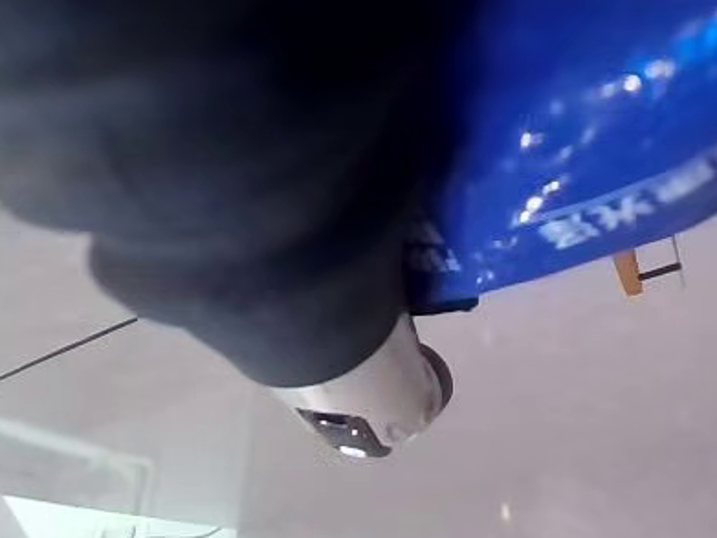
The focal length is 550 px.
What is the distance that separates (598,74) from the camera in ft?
0.309

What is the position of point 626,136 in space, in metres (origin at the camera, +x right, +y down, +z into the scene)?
(0.048, -0.023, 0.098)

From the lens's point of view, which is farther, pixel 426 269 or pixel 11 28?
pixel 426 269

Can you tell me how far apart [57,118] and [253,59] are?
24 mm

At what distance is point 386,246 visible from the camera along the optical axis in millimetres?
88

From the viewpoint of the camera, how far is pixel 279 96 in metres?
0.072

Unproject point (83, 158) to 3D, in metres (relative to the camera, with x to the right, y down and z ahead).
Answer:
(-0.032, -0.012, 0.070)

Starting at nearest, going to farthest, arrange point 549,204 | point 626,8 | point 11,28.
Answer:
point 11,28, point 626,8, point 549,204

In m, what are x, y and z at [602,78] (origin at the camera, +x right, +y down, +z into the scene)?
(0.041, -0.032, 0.094)

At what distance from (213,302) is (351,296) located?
21mm

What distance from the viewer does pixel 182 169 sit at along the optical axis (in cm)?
7.0

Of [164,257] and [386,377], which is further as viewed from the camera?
[386,377]

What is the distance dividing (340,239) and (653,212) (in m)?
0.067

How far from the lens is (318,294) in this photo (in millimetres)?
85

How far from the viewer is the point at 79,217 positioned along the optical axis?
7.8cm

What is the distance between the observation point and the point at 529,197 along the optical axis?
0.359 feet

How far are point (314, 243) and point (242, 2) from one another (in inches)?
1.15

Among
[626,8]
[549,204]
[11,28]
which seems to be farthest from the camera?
[549,204]

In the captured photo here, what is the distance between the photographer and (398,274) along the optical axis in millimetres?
101

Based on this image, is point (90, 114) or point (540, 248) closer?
point (90, 114)

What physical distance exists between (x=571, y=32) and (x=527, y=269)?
4.7 centimetres

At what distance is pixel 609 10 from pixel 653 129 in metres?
0.021

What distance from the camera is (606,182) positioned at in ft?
0.342
